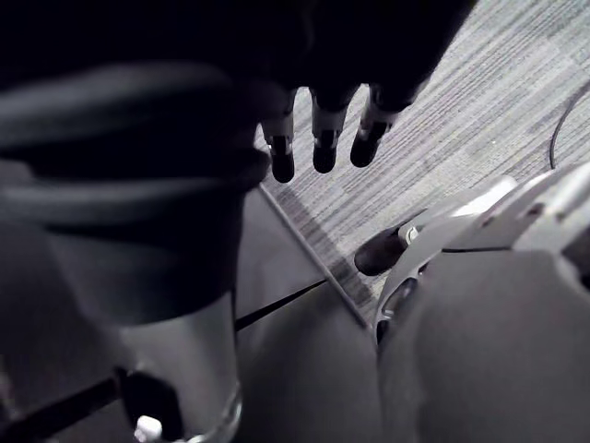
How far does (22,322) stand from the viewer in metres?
0.087

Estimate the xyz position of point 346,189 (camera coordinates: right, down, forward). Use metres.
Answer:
(0.130, -0.095, 0.620)

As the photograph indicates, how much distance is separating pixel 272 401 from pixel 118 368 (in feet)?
0.328

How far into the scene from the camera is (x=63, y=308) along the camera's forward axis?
0.097 meters

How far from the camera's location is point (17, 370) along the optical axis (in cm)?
7.6

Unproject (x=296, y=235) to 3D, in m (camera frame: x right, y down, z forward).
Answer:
(0.019, 0.008, 0.606)

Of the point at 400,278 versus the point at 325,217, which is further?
the point at 325,217

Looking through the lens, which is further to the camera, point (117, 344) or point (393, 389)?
point (393, 389)

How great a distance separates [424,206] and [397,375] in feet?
1.689

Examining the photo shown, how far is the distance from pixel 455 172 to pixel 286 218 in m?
0.363

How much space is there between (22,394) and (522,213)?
7.49 inches

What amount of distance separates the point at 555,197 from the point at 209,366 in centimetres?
14.5

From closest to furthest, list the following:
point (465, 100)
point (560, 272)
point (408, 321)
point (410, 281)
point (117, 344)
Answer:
point (117, 344)
point (560, 272)
point (408, 321)
point (410, 281)
point (465, 100)

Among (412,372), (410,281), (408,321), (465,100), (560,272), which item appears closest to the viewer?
(560,272)

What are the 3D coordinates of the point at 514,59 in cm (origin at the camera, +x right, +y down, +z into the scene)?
(43.9, -33.4, 53.0)

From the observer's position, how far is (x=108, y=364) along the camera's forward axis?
0.088 m

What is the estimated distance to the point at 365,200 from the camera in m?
0.607

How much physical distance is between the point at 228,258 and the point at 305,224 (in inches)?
22.55

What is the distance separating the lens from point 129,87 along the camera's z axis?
0.041 metres

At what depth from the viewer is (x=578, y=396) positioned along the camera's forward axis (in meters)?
0.066

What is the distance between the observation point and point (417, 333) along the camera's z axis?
129 millimetres

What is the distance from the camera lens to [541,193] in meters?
0.122

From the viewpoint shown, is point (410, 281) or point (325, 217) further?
point (325, 217)
